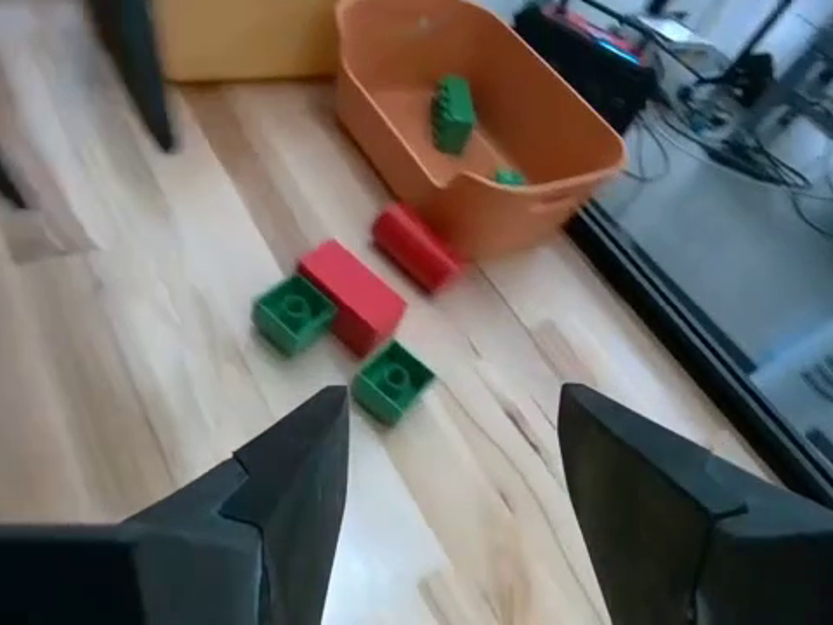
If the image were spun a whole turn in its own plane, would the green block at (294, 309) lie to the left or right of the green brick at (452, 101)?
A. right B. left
B.
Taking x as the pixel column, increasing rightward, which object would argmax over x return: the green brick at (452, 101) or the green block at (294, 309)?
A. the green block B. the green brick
B.
